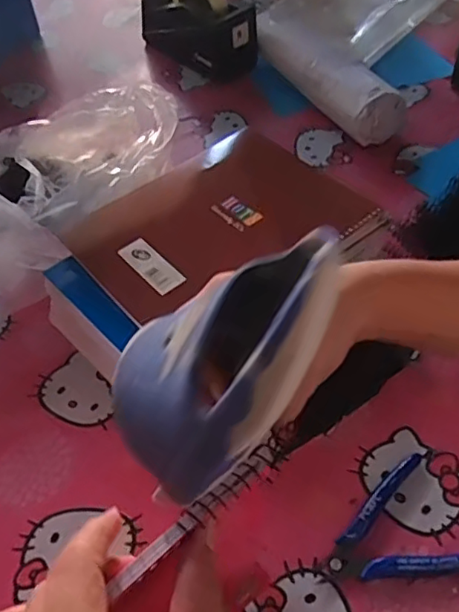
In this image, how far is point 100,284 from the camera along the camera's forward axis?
525 mm

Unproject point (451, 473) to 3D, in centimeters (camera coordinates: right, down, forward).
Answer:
(17.5, 13.2, 46.4)

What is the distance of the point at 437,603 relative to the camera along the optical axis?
404 millimetres

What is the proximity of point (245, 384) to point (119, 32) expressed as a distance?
3.248 feet

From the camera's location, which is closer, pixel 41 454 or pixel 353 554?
pixel 353 554

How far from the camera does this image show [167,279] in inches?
20.18

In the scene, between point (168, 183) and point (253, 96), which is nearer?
point (168, 183)

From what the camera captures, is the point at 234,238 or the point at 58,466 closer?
the point at 58,466

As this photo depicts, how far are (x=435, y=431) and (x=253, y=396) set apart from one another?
35.9 centimetres

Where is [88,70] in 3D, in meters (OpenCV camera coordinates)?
(-0.232, -0.385, 0.945)

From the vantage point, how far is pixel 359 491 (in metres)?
0.461

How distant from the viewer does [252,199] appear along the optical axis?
1.866 feet

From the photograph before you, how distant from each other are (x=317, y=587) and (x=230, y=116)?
0.604 m

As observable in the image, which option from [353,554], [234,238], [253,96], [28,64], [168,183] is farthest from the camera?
[28,64]

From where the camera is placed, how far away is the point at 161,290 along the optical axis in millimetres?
506

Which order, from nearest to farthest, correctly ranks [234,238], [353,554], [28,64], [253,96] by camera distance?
1. [353,554]
2. [234,238]
3. [253,96]
4. [28,64]

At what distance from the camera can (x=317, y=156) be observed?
745 millimetres

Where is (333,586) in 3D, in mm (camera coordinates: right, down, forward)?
(73, 198, 417)

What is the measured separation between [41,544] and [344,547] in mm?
230

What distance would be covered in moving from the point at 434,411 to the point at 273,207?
23.6 centimetres

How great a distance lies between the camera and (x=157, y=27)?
92.4 centimetres

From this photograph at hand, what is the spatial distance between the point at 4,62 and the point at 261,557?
0.839 metres

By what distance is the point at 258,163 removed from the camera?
1.914 ft
